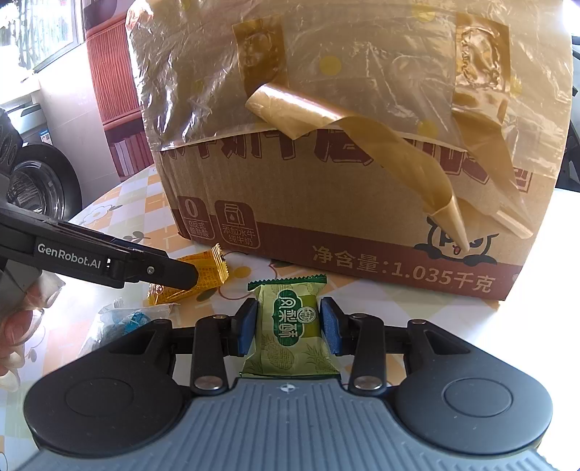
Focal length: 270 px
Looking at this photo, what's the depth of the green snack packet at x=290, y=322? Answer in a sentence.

The camera sees the green snack packet at x=290, y=322 at a depth of 4.9 inches.

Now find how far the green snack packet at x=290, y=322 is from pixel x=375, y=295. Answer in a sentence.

The distance of pixel x=375, y=295 from the green snack packet at x=290, y=322 is about 3.0 inches.

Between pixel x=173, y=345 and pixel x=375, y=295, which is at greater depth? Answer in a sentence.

Of pixel x=173, y=345 and pixel x=375, y=295, the one sitting further away is pixel x=375, y=295.

